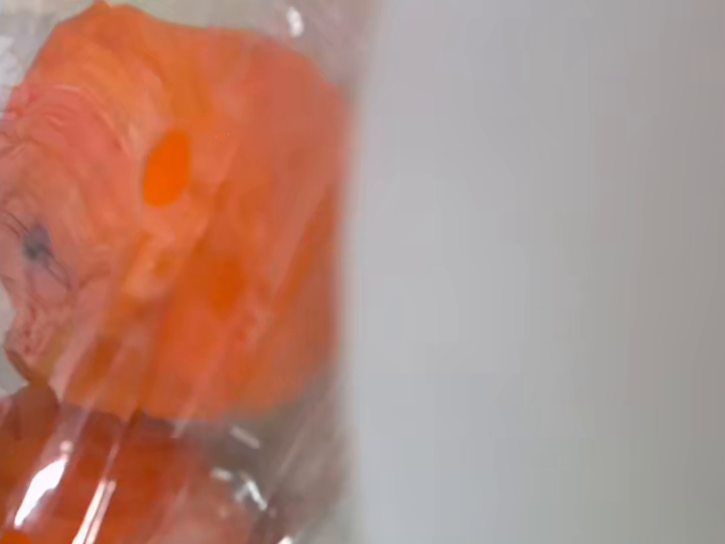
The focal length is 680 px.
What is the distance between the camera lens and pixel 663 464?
0.11m

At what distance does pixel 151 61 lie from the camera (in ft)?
0.43

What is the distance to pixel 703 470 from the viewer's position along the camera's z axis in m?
0.11

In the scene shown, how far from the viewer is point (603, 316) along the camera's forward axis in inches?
4.94

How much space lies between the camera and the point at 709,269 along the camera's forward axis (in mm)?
120

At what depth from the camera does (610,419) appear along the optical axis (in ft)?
0.39
